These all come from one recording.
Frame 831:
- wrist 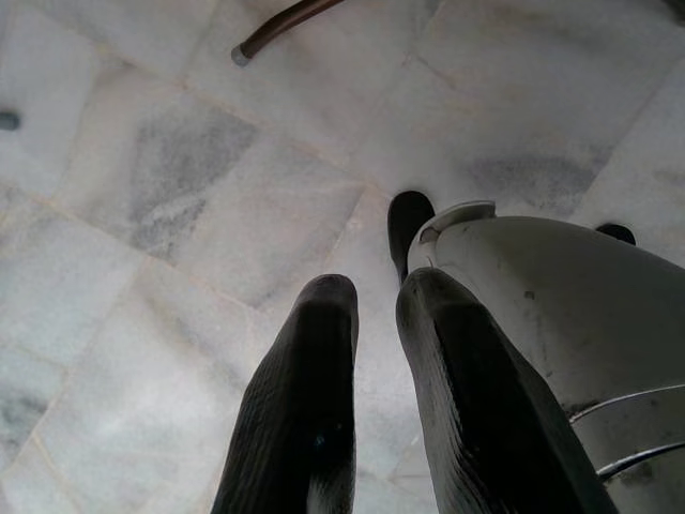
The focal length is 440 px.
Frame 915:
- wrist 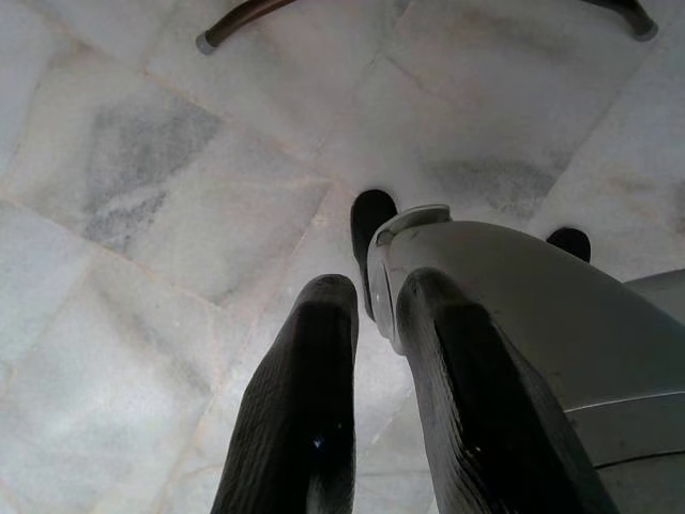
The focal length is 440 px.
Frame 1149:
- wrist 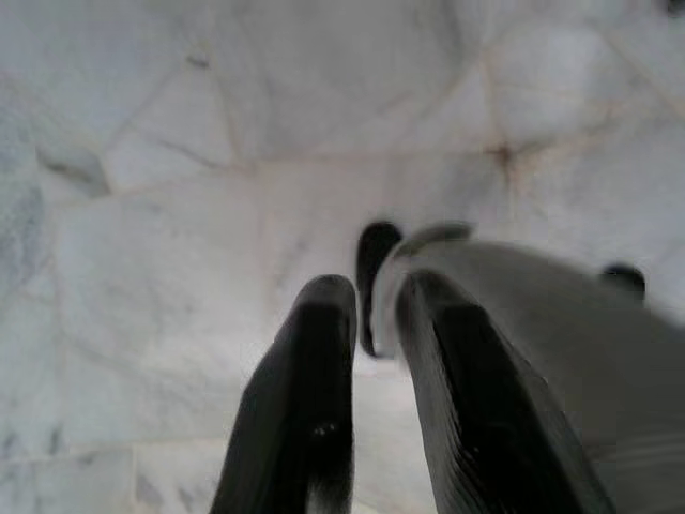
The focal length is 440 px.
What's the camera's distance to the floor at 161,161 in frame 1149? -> 638mm
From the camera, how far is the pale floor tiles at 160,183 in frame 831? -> 655mm
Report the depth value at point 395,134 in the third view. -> 624mm
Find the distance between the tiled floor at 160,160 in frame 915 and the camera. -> 624mm
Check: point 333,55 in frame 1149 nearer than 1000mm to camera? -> Yep
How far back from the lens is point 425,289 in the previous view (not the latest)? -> 85mm
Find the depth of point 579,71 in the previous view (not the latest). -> 616mm
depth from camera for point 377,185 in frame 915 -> 630mm
